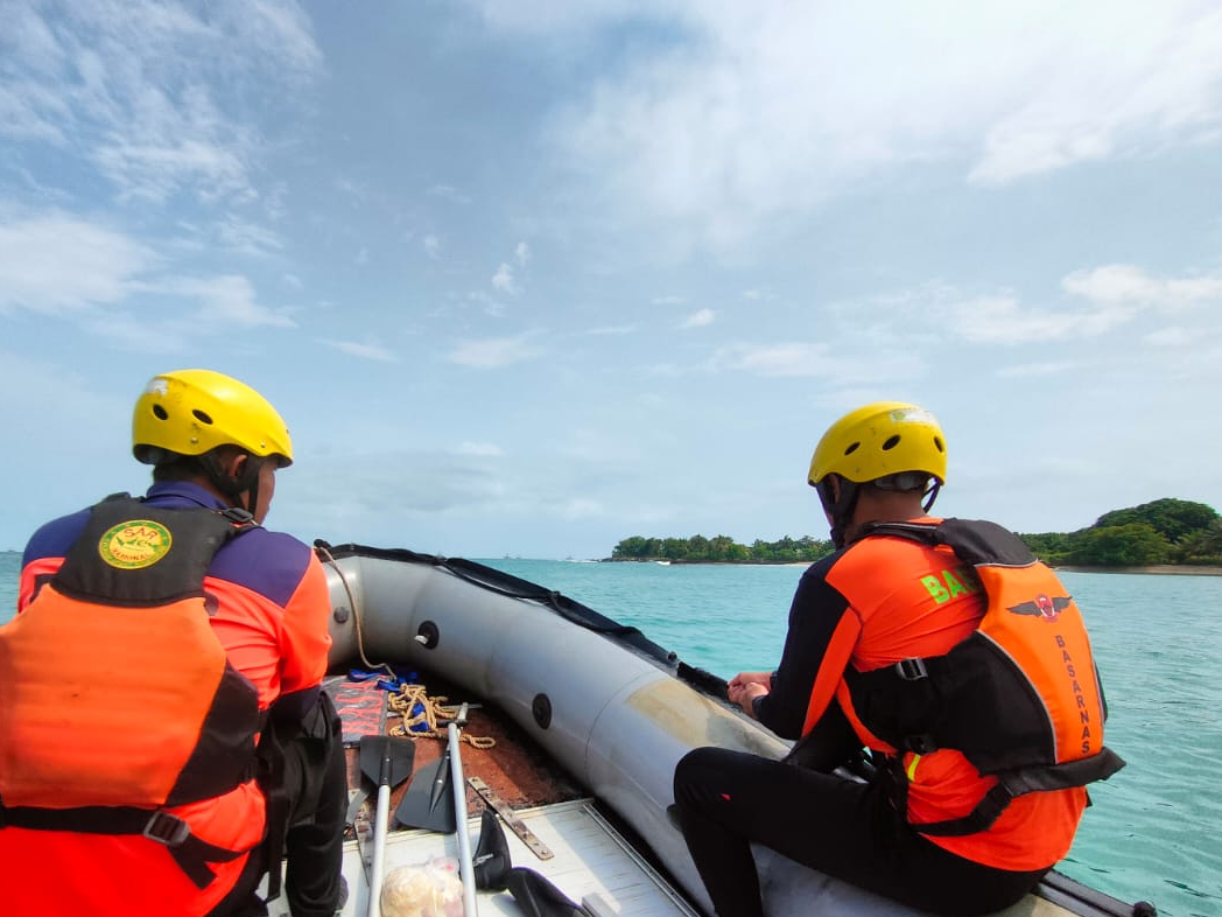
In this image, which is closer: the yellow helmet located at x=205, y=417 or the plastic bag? yellow helmet
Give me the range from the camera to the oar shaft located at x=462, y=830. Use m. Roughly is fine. 1.5
